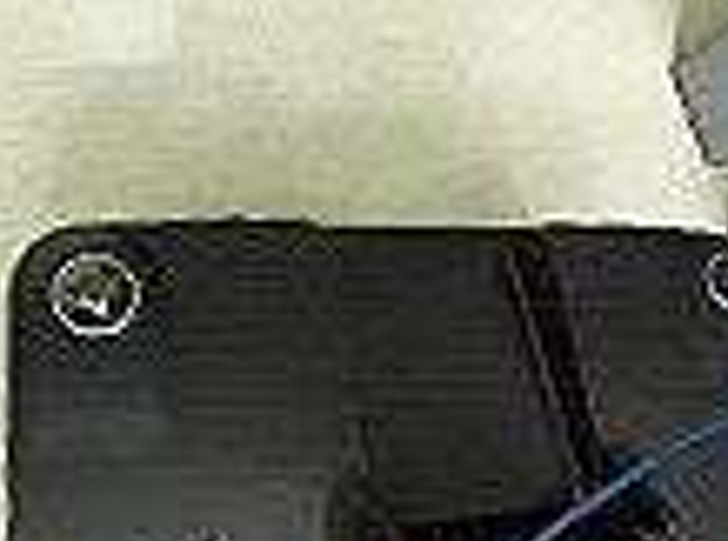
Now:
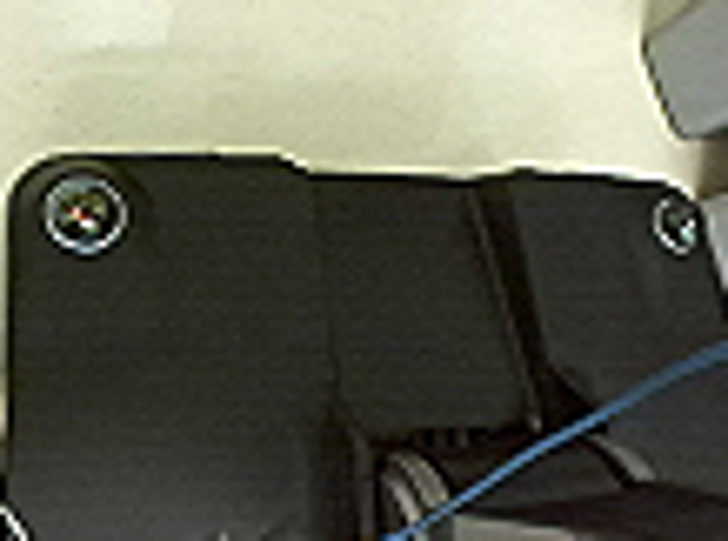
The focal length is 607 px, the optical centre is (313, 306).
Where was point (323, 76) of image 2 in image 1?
[341, 107]
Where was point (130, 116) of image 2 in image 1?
[139, 154]
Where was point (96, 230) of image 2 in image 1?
[108, 313]
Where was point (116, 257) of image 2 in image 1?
[129, 342]
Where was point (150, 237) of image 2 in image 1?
[164, 317]
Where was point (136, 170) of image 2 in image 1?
[150, 241]
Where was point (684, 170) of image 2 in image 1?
[717, 197]
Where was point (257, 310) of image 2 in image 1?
[282, 395]
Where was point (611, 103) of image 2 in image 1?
[639, 130]
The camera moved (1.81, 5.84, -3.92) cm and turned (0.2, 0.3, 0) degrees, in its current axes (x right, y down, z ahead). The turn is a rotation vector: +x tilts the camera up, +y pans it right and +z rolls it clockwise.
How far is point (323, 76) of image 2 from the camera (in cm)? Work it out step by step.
Match in image 1: (341, 107)
Lens distortion: small
Corrected for the turn = (341, 107) rotated by (-0.2, -0.3, 0) degrees = (338, 109)
Disparity in y = 109 - 76 = 33 px
Pixels from centre = 109 - 306 = -197 px
Depth = (focal length · move down - pixels from centre · move ahead) / disparity = (607 · 5.84 - (-197) · (-3.92)) / 33 = (3544.88 - 772.24) / 33 = 2772.64 / 33 = 84.0 cm
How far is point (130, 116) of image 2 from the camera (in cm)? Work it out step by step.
Match in image 1: (139, 154)
Lens distortion: small
Corrected for the turn = (139, 154) rotated by (-0.2, -0.3, 0) degrees = (136, 156)
Disparity in y = 156 - 116 = 40 px
Pixels from centre = 156 - 306 = -150 px
Depth = (focal length · move down - pixels from centre · move ahead) / disparity = (607 · 5.84 - (-150) · (-3.92)) / 40 = (3544.88 - 588) / 40 = 2956.88 / 40 = 73.9 cm
